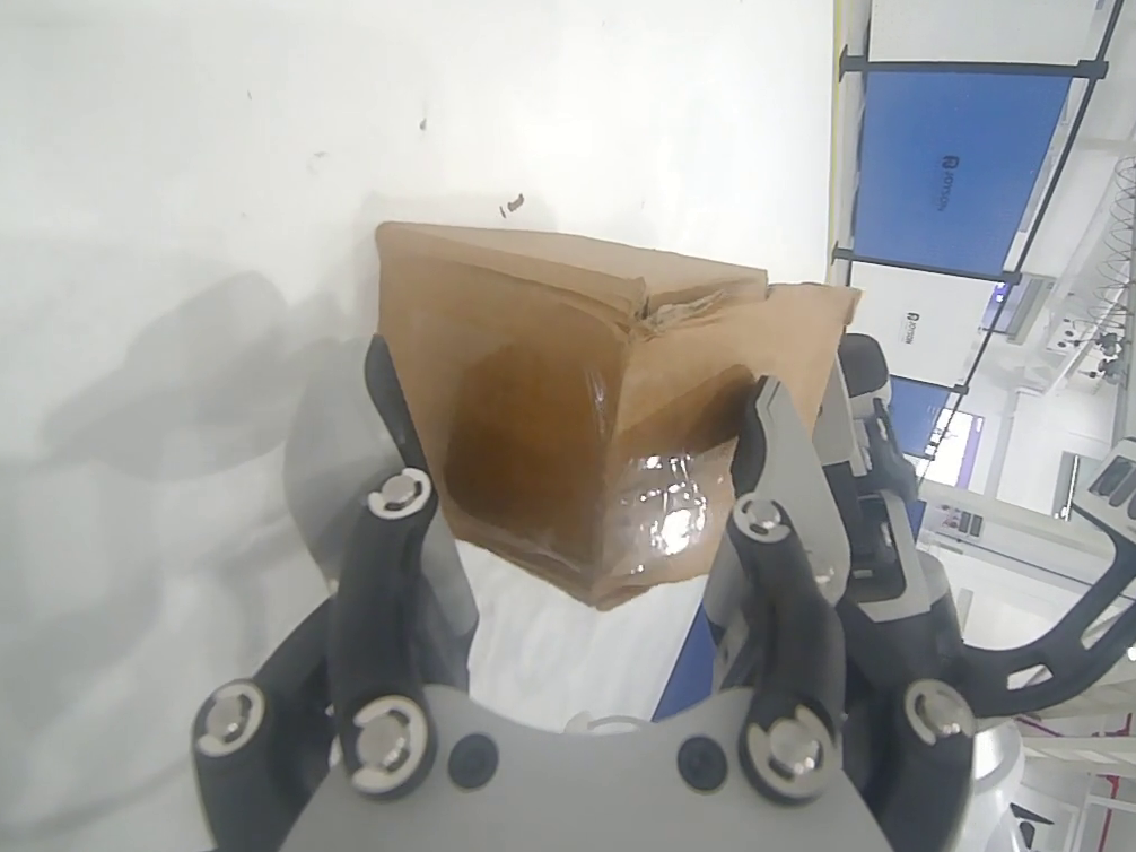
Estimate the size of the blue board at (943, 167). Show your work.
Actual span ≈ 91.6 cm
Edge pixels: (860, 160), (1035, 176)
Span in pixels = √((1035 - 860)² + (176 - 160)²) = 176 px
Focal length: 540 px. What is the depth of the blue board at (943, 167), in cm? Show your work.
Distance from the camera = focal length · actual span / span in pixels = 540 · 91.6 / 176 = 281.0 cm
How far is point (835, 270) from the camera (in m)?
4.063
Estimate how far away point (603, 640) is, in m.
0.358
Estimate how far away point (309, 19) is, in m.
0.112
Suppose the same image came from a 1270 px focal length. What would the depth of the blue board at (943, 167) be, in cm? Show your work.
Distance from the camera = focal length · actual span / span in pixels = 1270 · 91.6 / 176 = 661.0 cm
